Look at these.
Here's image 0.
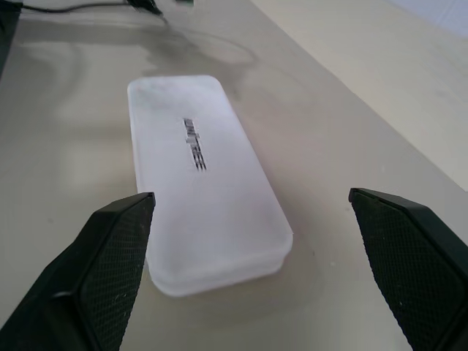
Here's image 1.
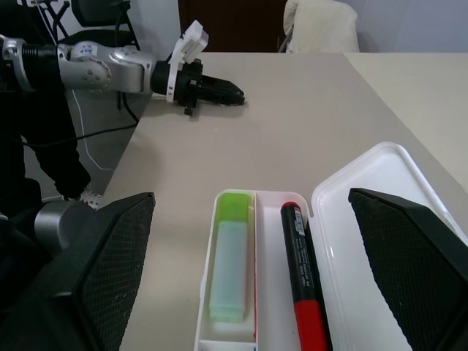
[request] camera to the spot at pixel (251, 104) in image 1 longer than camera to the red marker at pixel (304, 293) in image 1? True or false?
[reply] True.
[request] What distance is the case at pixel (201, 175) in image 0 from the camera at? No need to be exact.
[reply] The case at pixel (201, 175) in image 0 sits about 19 centimetres away.
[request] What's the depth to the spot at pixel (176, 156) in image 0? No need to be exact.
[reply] About 20 centimetres.
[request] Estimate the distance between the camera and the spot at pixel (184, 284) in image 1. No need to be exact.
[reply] 22 centimetres from the camera.
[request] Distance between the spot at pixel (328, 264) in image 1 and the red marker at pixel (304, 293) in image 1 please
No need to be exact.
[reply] About 3 centimetres apart.
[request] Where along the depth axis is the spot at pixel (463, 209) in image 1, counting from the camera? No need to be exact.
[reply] Somewhere near 28 centimetres.
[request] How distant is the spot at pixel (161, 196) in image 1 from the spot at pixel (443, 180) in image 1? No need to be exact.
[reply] Roughly 30 centimetres.
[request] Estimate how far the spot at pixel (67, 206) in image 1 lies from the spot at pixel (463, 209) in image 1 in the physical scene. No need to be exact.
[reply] Just about 46 centimetres.
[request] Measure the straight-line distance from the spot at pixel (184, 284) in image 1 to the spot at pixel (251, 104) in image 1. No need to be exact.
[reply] Just about 30 centimetres.
